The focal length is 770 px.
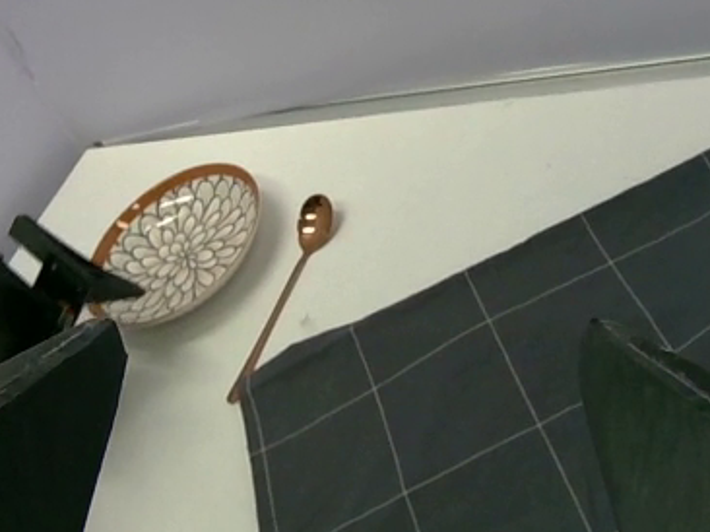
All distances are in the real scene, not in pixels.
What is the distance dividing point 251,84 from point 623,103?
1.428 ft

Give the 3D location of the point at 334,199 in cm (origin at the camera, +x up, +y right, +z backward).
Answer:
(6.5, -2.0, -73.7)

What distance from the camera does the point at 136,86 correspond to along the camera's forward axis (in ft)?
3.15

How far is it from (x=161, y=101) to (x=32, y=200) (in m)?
0.22

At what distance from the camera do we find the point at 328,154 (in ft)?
2.58

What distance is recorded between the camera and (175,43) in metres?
0.87

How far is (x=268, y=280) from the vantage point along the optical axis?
2.307 ft

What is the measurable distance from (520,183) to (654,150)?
108 millimetres

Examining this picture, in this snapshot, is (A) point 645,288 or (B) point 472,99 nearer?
(A) point 645,288

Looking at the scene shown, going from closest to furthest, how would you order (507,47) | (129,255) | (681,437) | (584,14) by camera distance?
(681,437) < (584,14) < (507,47) < (129,255)

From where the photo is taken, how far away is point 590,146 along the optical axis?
631 mm

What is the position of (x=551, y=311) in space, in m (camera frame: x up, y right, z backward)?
(-0.032, 0.138, -0.541)

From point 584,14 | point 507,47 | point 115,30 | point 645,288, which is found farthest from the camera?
point 115,30

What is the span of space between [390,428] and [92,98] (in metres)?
0.69

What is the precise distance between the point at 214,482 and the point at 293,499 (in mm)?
77

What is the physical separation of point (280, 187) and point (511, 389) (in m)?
0.36

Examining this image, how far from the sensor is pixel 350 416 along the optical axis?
564 millimetres

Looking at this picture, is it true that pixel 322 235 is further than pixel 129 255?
No

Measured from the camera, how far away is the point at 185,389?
2.173ft

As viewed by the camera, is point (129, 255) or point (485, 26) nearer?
point (485, 26)

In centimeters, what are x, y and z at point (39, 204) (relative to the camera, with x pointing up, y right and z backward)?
(8.3, -42.6, -102.2)

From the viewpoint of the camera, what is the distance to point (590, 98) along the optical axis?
66.6cm

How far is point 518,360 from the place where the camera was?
528 mm
